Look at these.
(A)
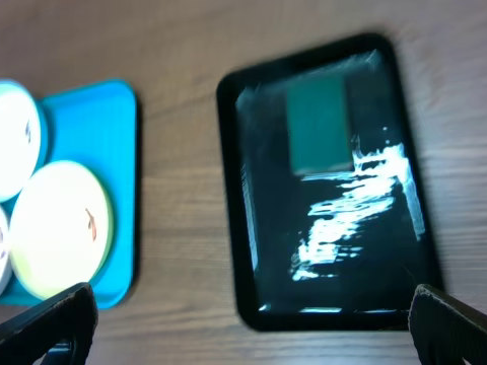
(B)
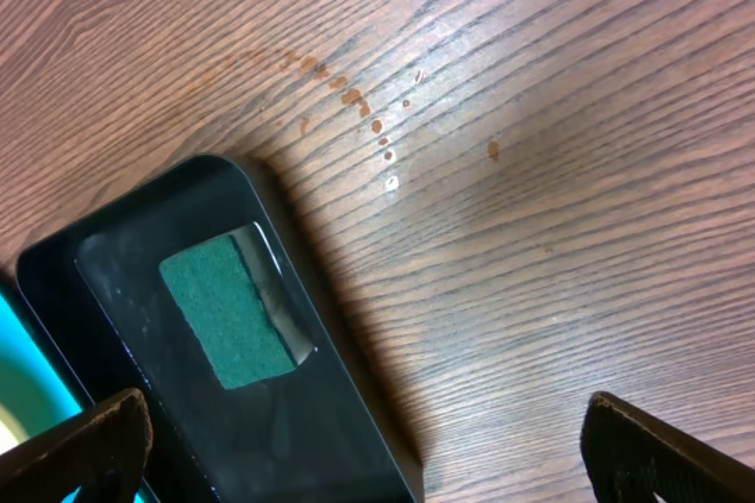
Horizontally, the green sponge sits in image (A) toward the right.
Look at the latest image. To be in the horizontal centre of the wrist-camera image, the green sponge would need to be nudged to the right.
